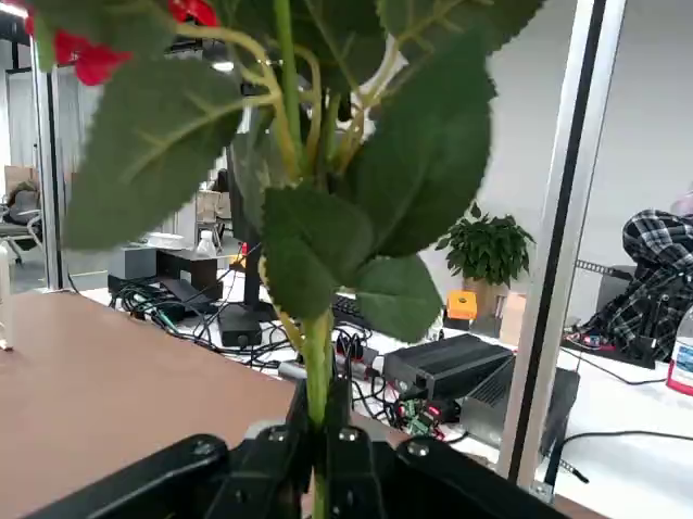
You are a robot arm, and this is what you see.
Operator: Which one's further back, the point at x=429, y=301 or the point at x=134, y=491?
Robot: the point at x=429, y=301
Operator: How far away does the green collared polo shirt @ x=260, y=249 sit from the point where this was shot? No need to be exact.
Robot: I can't see the green collared polo shirt here.
Operator: Let me know the depth of the green stems @ x=316, y=357. No need to be exact.
Robot: 5 inches
Operator: The point at x=33, y=393 vs the point at x=559, y=216: how much deeper into the scene is the first? No need to be exact.
Robot: 8 inches
